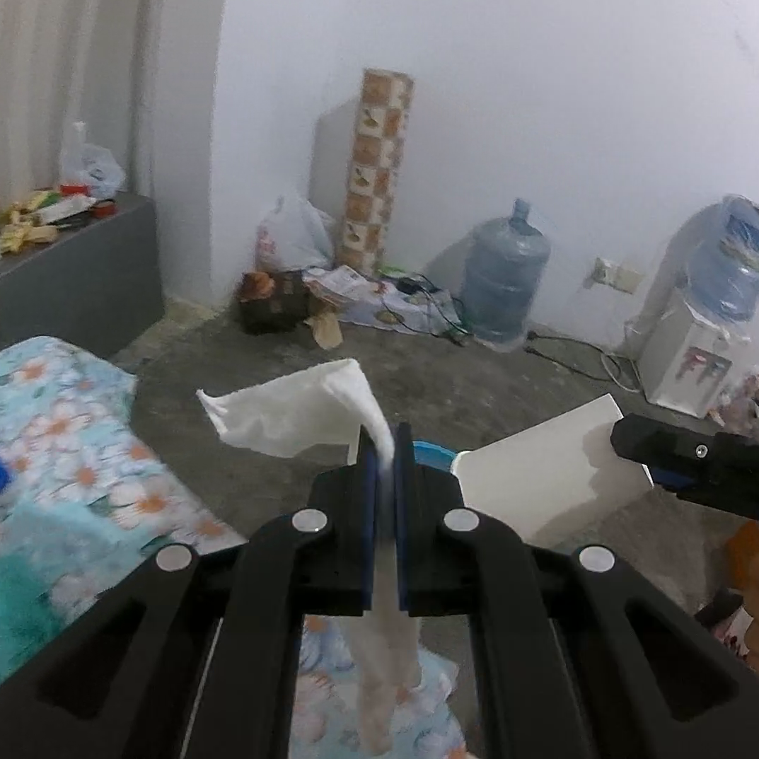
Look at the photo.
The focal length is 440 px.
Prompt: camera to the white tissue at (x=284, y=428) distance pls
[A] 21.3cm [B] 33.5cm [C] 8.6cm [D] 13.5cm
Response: [D] 13.5cm

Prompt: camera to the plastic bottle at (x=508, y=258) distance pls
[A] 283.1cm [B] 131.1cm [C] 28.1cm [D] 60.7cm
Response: [B] 131.1cm

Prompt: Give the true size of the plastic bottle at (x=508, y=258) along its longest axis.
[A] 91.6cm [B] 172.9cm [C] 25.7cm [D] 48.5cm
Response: [D] 48.5cm

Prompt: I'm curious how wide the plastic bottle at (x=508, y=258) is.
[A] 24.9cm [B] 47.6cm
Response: [A] 24.9cm

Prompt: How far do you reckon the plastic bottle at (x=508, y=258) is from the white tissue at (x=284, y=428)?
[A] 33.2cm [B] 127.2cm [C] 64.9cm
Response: [B] 127.2cm

